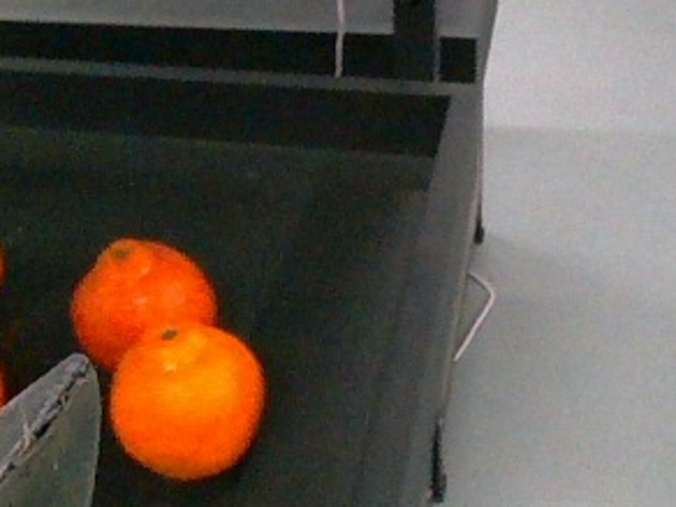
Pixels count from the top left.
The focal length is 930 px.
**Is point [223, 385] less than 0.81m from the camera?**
yes

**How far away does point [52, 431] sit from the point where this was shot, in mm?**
89mm

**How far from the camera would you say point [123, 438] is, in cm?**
58.5cm

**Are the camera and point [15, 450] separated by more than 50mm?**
yes

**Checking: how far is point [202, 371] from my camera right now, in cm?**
57.7cm

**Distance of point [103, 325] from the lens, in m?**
0.648m

